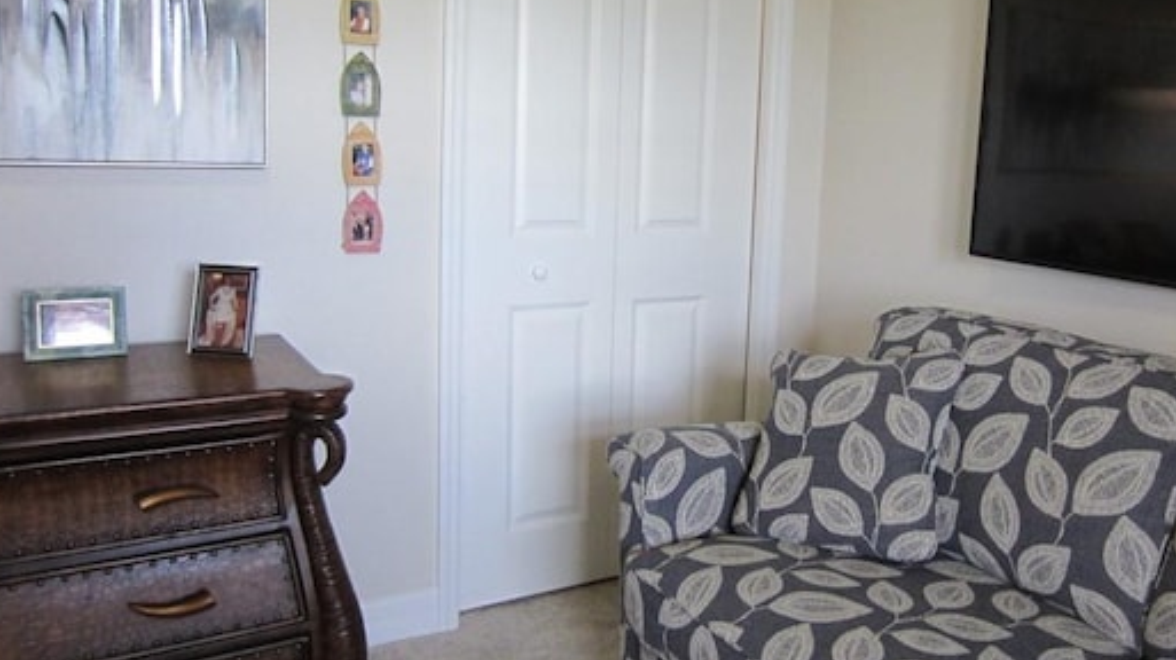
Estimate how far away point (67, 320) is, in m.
2.074
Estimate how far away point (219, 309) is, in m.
2.207
